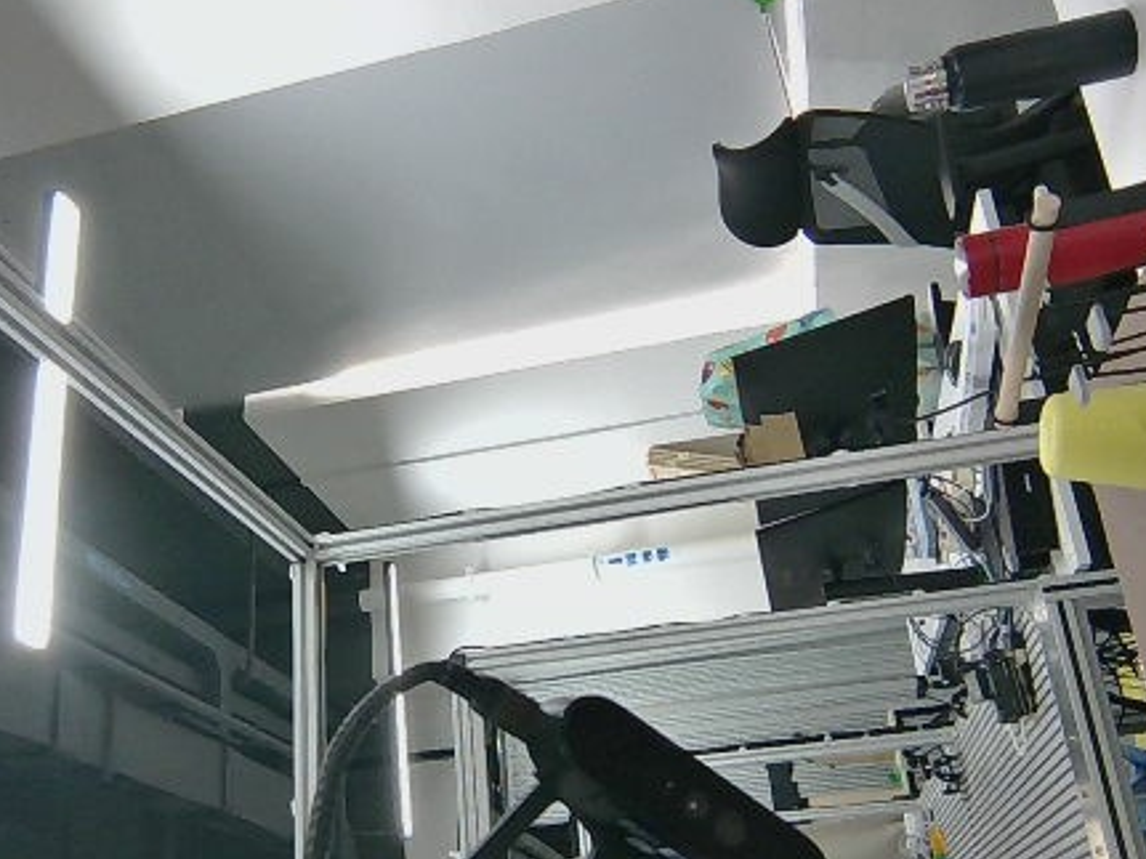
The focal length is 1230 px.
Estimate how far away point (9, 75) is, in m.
3.48
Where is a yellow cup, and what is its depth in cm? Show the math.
Position in the image: (1134, 434)
Edges: (1119, 386), (1119, 485)
Apparent size = 485 - 386 = 99 px
Real size ≈ 6.5 cm
Distance from the camera = focal length × real size / apparent size = 1230 × 6.5 / 99 = 80.8 cm
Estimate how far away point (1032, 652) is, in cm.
196.1
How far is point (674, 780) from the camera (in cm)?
37.6
